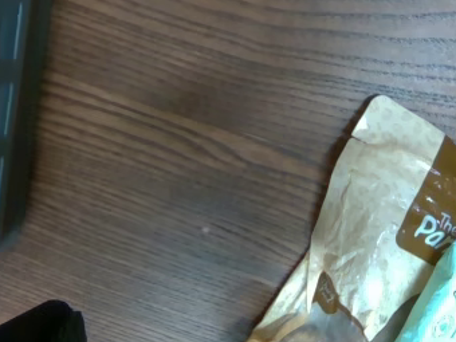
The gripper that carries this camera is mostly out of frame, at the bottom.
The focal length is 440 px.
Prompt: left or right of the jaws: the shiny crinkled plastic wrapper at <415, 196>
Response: Right.

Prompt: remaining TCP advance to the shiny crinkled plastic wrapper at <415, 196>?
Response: 121 millimeters.

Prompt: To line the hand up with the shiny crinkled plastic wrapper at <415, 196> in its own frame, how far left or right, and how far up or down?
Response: 67 millimeters to the right; 35 millimeters down.

